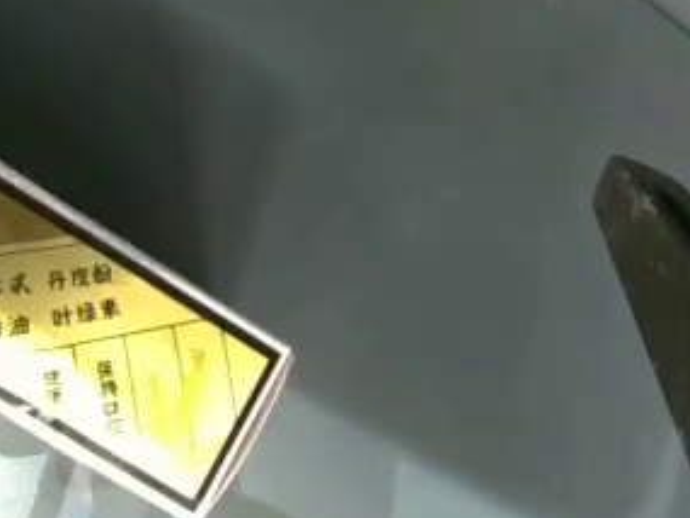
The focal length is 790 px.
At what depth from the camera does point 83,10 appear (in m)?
0.180

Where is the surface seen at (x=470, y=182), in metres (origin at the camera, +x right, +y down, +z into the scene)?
(0.033, -0.021, 0.224)

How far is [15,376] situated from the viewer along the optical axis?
0.127 metres

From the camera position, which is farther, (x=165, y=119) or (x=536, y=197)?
(x=536, y=197)

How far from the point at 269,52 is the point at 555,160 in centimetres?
9.0

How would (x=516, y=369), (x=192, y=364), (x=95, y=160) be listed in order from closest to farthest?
(x=192, y=364) < (x=95, y=160) < (x=516, y=369)

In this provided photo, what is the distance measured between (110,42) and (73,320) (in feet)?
0.266

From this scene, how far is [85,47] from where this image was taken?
180 millimetres

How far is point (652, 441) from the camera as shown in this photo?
0.813 ft

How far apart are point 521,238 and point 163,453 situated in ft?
0.422

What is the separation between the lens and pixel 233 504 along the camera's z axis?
190mm

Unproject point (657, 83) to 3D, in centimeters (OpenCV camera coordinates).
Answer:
(9.0, -5.2, 24.7)

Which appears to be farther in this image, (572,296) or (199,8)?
(572,296)

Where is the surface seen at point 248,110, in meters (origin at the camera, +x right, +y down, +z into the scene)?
(-0.025, -0.037, 0.196)

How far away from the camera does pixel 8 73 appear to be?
17.3 centimetres

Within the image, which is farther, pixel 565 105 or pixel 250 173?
pixel 565 105

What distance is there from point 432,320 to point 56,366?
0.112m

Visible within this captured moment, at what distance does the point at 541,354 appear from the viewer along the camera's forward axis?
0.761 ft

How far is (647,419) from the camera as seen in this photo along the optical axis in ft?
0.812

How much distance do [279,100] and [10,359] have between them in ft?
0.330

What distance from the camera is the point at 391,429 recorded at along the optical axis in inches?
8.27

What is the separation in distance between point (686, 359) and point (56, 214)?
0.099m

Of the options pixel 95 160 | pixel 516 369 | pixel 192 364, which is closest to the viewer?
pixel 192 364
